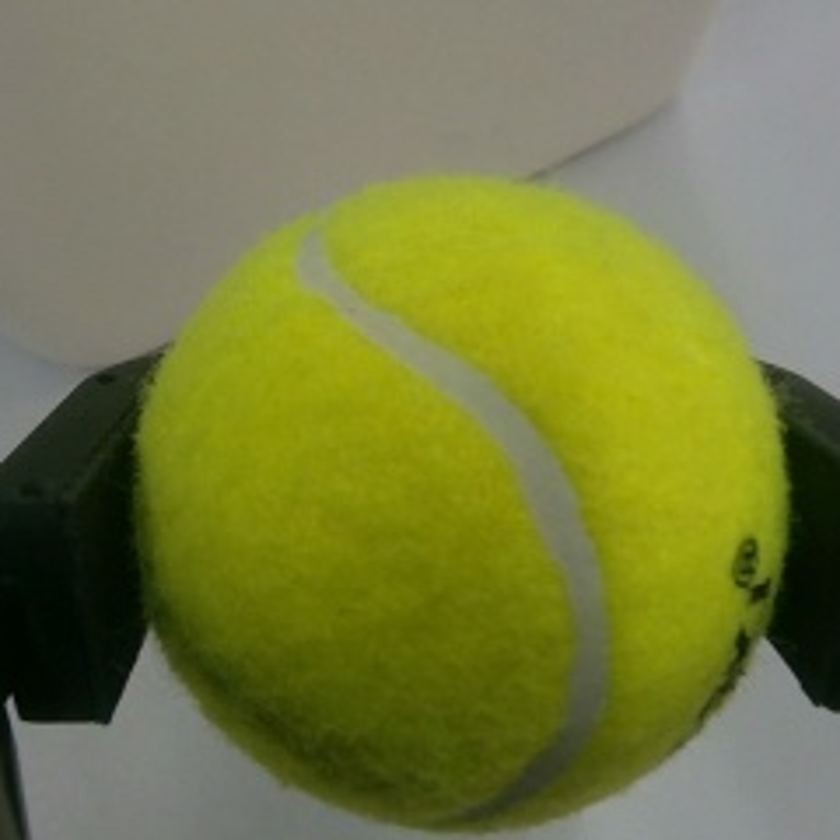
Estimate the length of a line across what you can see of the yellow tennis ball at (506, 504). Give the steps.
True size ≈ 6.3 cm
Edges: (138, 504), (785, 504)
Size in pixels = 785 - 138 = 647 px
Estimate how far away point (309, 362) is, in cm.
6.5
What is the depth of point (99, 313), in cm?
21.4
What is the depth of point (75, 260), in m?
0.190
